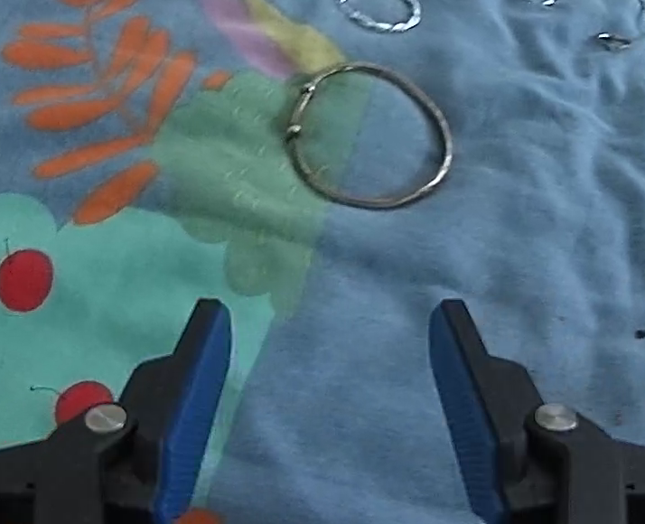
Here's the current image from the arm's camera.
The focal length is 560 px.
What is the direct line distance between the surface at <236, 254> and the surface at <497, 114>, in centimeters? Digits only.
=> 13.3
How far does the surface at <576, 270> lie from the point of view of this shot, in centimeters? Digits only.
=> 20.8
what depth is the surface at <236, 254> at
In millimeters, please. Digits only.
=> 190
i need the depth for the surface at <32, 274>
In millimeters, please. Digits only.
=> 175
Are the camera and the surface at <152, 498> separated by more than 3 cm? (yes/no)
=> Yes
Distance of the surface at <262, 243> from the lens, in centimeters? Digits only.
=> 19.4
